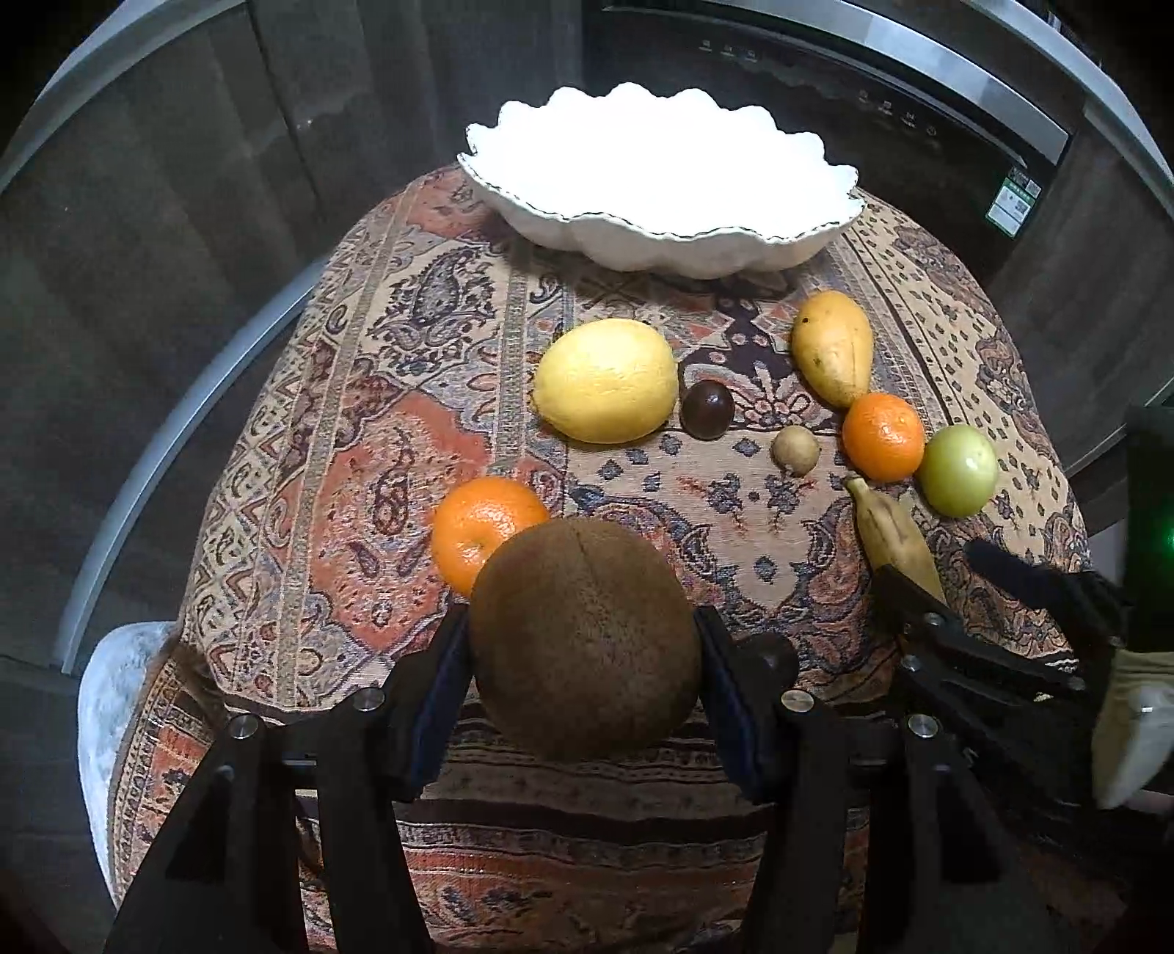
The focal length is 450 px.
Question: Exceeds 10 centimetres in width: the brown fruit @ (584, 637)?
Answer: No

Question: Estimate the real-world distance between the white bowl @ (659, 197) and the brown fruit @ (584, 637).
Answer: 34.2 centimetres

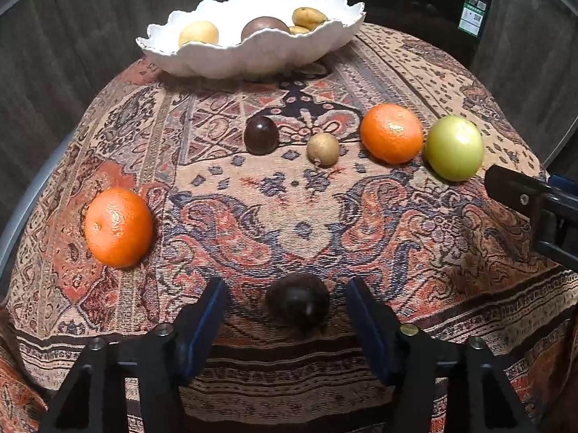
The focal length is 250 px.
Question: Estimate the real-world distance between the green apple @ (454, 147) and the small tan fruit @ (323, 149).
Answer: 9.2 centimetres

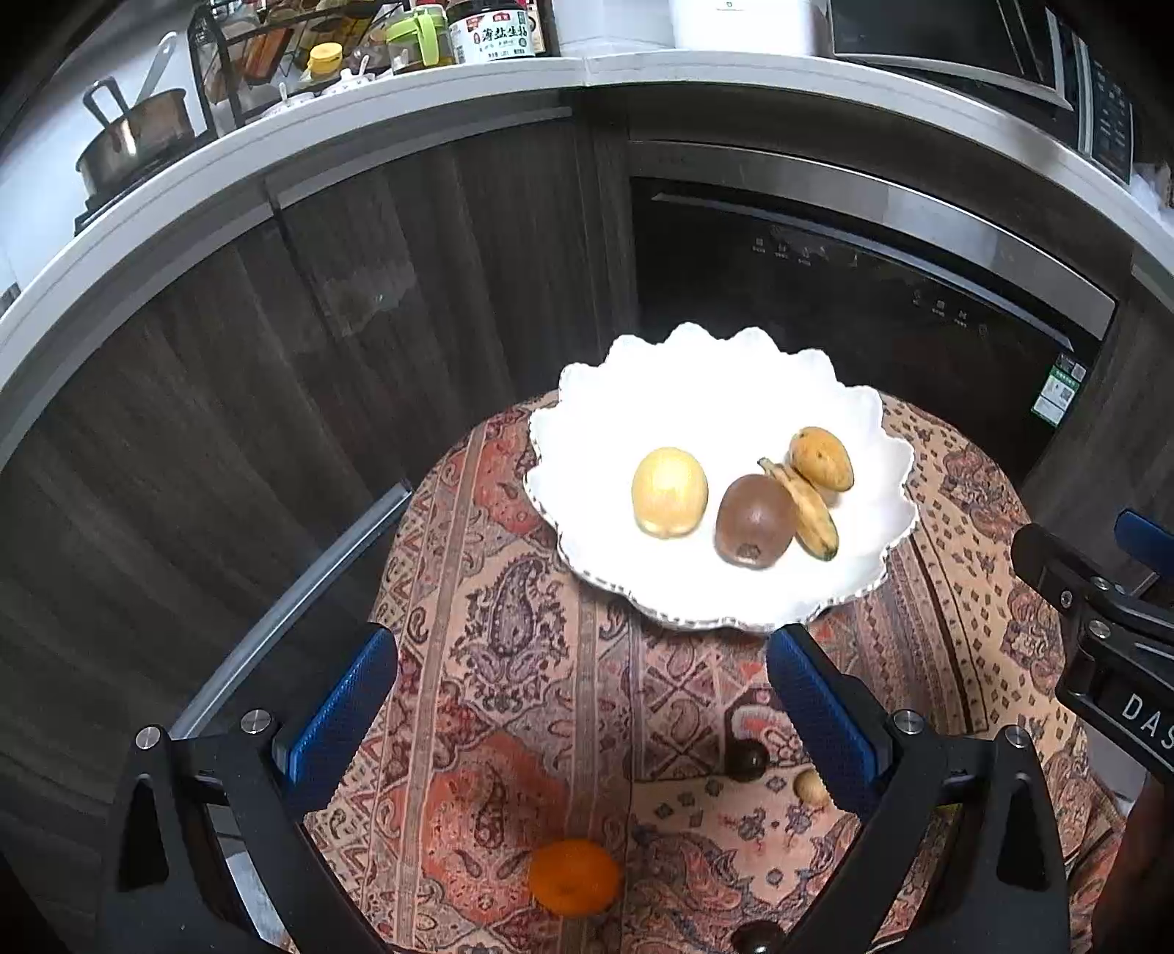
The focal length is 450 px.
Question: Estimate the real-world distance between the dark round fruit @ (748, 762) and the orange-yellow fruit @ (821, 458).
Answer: 21.4 centimetres

